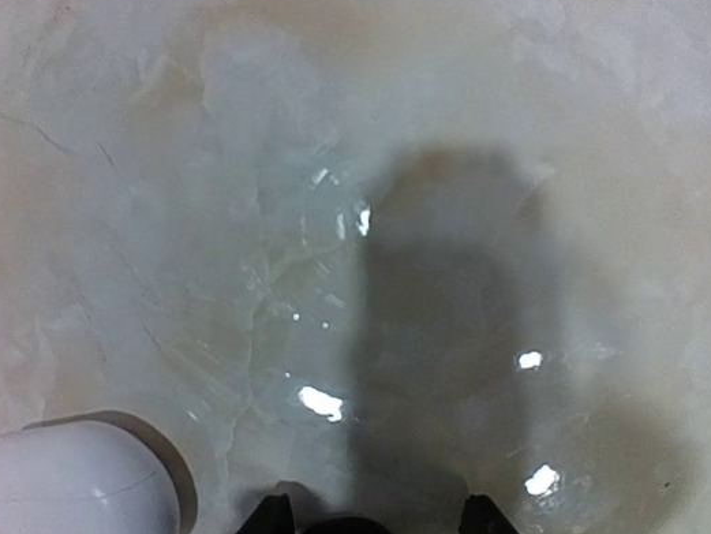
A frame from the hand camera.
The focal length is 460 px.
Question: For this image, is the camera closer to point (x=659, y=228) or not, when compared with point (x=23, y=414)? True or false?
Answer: true

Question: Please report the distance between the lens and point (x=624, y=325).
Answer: 0.086 metres, roughly.

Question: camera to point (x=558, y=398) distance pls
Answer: I'd estimate 0.088 metres.

